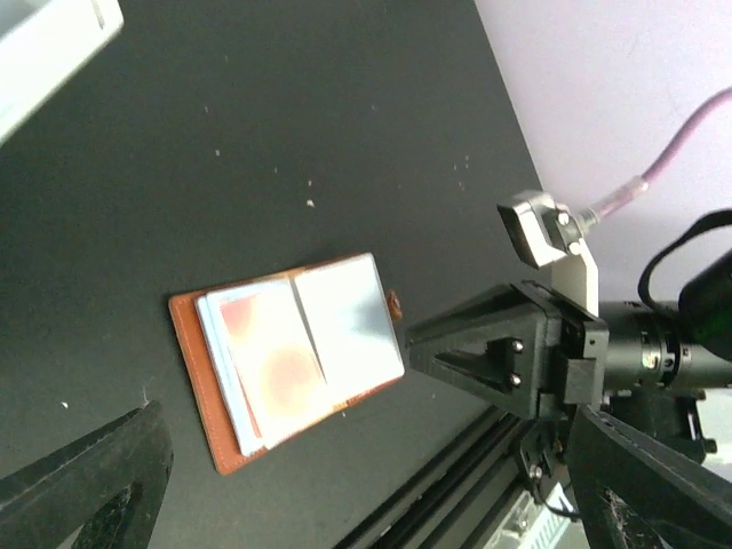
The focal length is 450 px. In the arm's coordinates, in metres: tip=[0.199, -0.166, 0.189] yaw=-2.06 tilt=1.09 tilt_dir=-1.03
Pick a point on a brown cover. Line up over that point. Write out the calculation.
Brown cover: at (212, 408)
Where the gripper would land: (107, 452)
Error right in the picture ≈ 0.048 m
Error up in the picture ≈ 0.025 m
Picture right, in the arm's axes = (cos(yaw), sin(yaw)) = (cos(-2.06), sin(-2.06)) = (-0.470, -0.883)
Picture up, in the arm's axes = (-sin(yaw), cos(yaw)) = (0.883, -0.470)
Move = error right × picture right + error up × picture up = 0.048 × (-0.470, -0.883) + 0.025 × (0.883, -0.470) = (0.000, -0.054) m
New position = tip + move = (0.199, -0.166) + (0.000, -0.054) = (0.199, -0.220) m
Distance to move = √(0.000² + (-0.054)²) = 0.054 m
Lined up before moving (within 0.02 m)? 0.054 ≥ 0.02, so no
